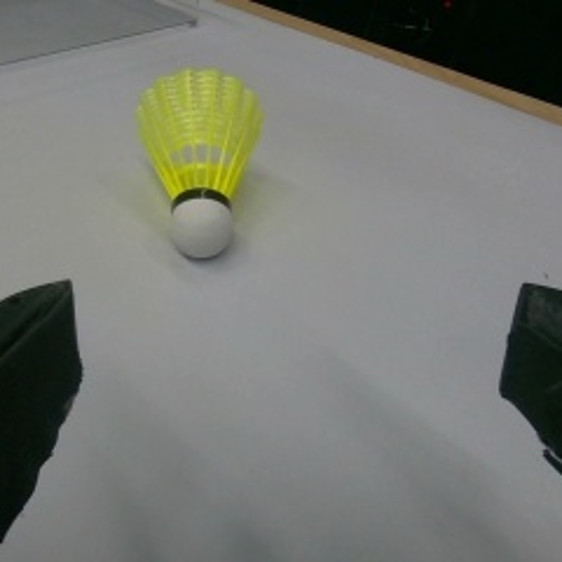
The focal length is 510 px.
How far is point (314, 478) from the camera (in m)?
0.157
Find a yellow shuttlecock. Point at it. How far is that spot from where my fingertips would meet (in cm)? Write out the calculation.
Where the fingertips would meet: at (278, 310), depth ≈ 11.2 cm
Yellow shuttlecock: at (200, 113), depth ≈ 23.5 cm
Ahead = object depth - fingertip depth = 23.5 - 11.2 = 12.3 cm
Right of the fingertips ≈ -2.6 cm
Down from the fingertips ≈ -8.4 cm
Straight-line distance = √(ahead² + right² + down²) = √(12.3² + (-2.6)² + (-8.4)²) = 15.1 cm
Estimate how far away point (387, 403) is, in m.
0.179
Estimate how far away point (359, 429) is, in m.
0.171
